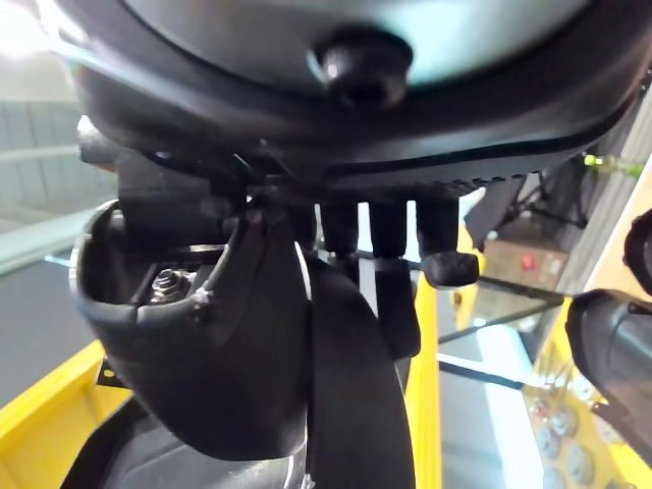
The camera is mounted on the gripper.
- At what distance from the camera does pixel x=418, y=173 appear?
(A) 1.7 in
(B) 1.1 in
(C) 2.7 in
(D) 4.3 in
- C
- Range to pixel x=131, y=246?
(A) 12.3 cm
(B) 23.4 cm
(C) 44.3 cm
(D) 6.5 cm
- D
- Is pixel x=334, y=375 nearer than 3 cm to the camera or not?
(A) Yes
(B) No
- B
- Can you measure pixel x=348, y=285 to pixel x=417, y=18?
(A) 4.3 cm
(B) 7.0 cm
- B
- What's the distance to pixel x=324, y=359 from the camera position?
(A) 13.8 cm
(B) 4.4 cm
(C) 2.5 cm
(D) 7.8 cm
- D
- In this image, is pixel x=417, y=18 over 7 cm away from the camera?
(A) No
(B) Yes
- A
